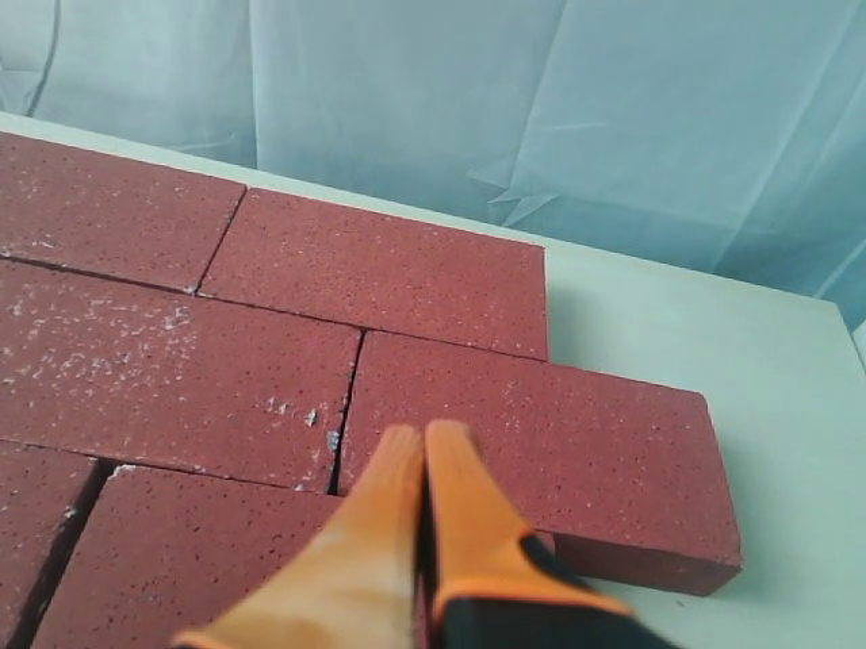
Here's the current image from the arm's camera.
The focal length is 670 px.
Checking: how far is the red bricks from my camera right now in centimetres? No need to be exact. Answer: 48
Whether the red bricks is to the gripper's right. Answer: No.
